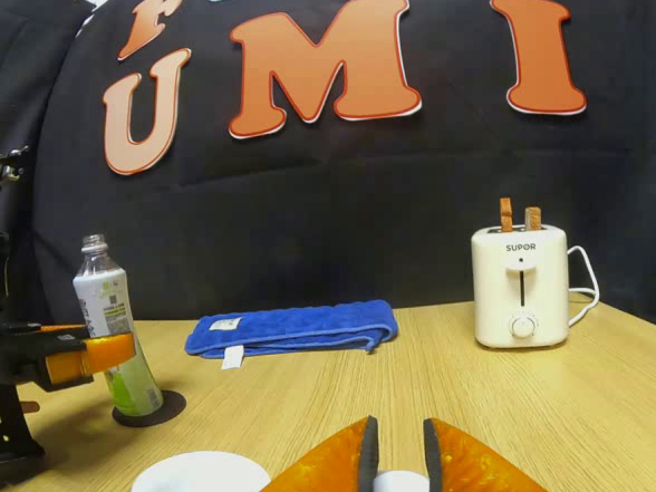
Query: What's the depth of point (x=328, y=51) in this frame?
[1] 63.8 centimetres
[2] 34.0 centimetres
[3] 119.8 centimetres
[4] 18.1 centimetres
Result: [1]
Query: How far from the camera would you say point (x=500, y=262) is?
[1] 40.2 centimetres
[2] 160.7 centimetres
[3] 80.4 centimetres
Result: [1]
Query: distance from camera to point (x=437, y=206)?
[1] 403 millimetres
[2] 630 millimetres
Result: [2]
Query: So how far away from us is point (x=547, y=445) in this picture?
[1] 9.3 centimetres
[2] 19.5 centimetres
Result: [2]
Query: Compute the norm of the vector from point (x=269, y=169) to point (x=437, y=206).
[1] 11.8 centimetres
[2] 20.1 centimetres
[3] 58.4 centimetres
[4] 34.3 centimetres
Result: [4]
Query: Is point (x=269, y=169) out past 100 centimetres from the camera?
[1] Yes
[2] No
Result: [2]
